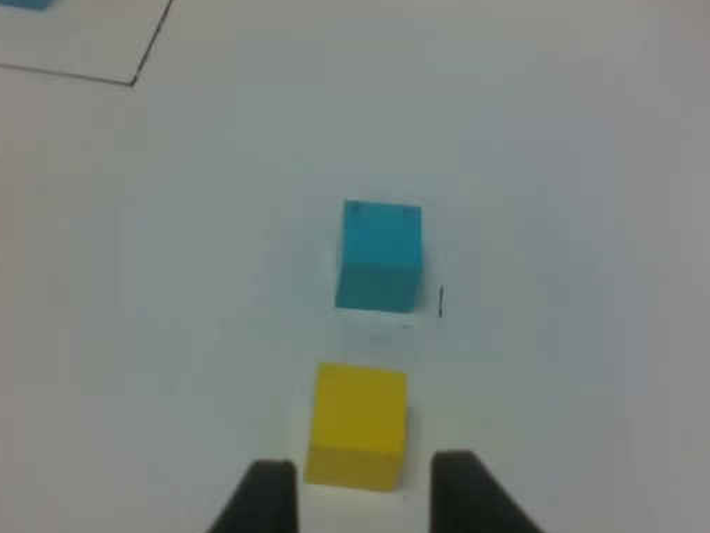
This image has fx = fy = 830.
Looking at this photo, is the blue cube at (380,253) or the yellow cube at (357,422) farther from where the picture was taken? It's the blue cube.
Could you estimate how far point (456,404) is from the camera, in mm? Its depth is about 403 millimeters.
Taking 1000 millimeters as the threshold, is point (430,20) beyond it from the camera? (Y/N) N
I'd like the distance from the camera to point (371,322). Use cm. That's 42.9 centimeters.
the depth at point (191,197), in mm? That's 474 millimeters.
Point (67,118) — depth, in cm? The depth is 50.7 centimeters.
